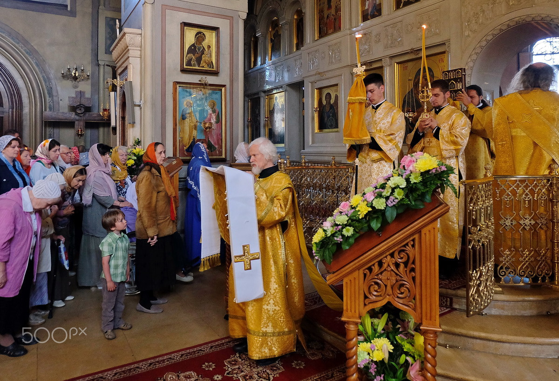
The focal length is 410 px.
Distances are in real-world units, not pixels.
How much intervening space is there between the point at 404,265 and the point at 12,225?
117 inches

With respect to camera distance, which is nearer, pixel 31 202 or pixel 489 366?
pixel 489 366

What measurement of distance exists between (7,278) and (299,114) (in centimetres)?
1016

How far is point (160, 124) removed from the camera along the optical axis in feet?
21.4

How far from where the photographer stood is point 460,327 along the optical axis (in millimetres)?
3033

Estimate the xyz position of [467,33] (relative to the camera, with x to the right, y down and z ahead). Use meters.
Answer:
(3.32, -2.77, 7.21)

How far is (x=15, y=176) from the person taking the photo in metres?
4.11

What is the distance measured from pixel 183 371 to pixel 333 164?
12.9 ft

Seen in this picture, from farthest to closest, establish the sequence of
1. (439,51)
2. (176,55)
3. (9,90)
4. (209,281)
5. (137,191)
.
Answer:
(9,90), (439,51), (176,55), (209,281), (137,191)

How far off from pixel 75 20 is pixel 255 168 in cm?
1086

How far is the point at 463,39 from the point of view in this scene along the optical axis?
728 cm

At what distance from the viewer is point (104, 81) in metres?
11.7

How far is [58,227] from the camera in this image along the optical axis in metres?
4.83

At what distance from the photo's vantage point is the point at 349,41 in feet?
32.3

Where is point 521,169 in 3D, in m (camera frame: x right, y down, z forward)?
(2.36, -0.20, 3.98)

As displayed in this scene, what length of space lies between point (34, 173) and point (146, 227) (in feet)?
5.16

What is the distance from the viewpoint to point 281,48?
12.6m

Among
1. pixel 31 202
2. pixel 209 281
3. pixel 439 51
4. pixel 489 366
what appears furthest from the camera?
pixel 439 51

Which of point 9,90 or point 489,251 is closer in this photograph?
point 489,251

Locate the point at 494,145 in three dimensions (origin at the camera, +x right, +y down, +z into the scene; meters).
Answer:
(2.18, -0.46, 4.14)

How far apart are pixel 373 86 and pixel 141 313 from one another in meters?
3.35

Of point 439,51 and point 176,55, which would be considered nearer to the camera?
point 176,55

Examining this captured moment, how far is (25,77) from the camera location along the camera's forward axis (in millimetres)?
10922
